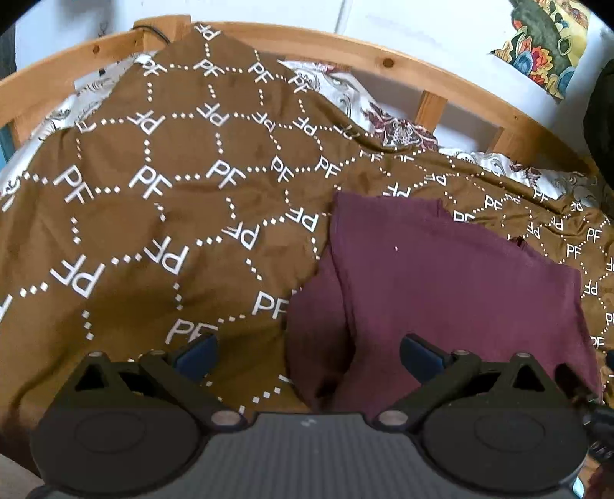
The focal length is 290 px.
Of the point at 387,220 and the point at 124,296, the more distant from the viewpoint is the point at 387,220.
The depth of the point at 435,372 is 0.101 m.
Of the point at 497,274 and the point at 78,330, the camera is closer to the point at 78,330.
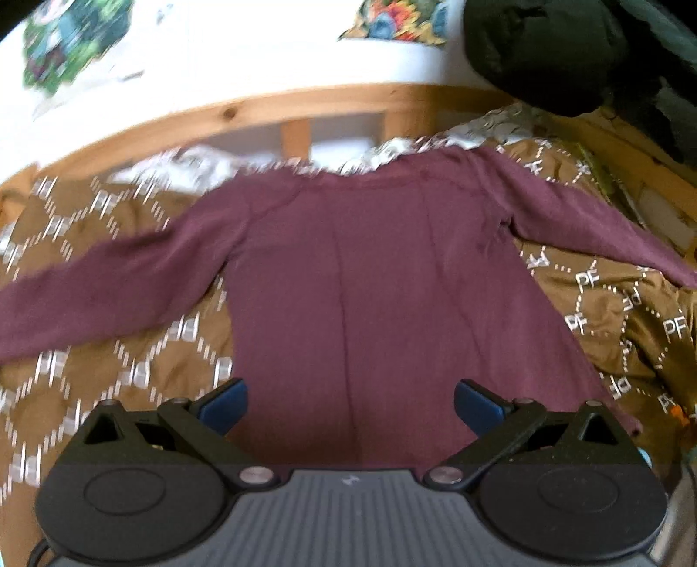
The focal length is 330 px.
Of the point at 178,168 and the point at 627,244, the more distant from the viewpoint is the point at 178,168.
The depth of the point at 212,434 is 0.074 m.
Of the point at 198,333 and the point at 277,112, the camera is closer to the point at 198,333.
